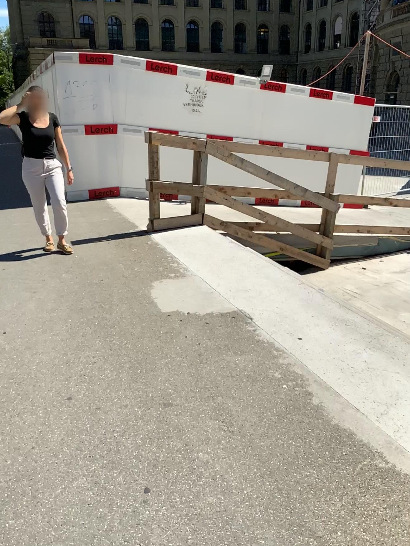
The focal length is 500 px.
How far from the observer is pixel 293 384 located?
8.30 feet

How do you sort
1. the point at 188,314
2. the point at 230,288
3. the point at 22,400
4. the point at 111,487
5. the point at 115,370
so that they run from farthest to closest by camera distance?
the point at 230,288 > the point at 188,314 > the point at 115,370 > the point at 22,400 > the point at 111,487

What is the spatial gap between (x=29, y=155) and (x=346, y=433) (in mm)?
3903

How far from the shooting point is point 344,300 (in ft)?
11.6

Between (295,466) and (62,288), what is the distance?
256cm

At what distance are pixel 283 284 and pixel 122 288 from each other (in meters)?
1.26

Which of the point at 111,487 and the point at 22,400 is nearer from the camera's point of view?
the point at 111,487

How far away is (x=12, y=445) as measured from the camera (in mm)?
2146

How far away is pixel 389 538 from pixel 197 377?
123 centimetres

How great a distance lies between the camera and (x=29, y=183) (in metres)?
4.84

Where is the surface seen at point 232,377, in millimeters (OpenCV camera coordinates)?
(145, 549, 2616)

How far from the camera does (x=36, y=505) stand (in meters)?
1.82

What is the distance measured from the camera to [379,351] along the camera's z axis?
9.22 feet

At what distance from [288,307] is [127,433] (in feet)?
5.31

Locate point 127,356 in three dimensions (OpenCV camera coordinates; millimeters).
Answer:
(-445, 480, 2870)

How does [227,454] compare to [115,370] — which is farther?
[115,370]

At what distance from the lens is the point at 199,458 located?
2021 mm

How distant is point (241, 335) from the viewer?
3.08 meters

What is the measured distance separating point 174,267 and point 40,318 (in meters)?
1.32

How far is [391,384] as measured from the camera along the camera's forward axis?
8.18 feet

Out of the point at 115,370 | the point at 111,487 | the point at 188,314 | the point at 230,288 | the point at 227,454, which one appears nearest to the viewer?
the point at 111,487

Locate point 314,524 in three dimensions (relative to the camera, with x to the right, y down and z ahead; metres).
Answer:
(0.37, 0.86, 1.69)

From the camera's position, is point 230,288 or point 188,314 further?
point 230,288
